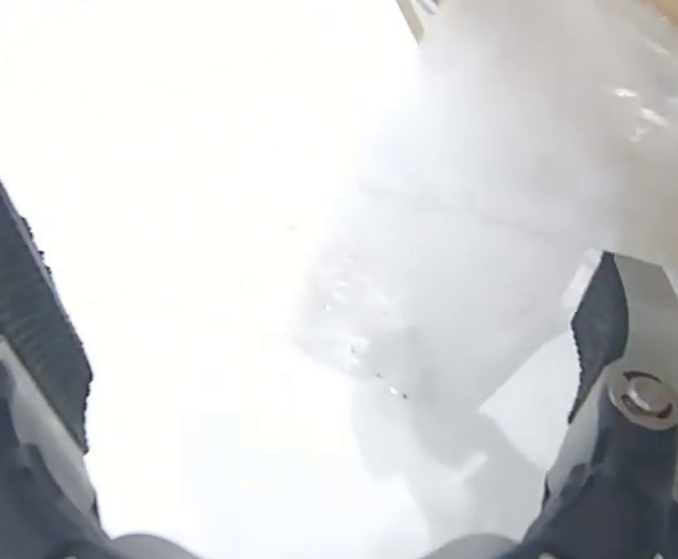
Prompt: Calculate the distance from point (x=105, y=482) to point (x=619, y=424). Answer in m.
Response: 0.240 metres

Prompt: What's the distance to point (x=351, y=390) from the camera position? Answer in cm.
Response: 23.4 centimetres

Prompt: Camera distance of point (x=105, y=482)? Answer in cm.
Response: 26.7 centimetres

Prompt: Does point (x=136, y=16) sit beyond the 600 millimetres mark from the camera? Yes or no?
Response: No

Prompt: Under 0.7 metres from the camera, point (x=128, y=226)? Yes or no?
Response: Yes

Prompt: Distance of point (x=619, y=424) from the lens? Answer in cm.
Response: 8.6 centimetres

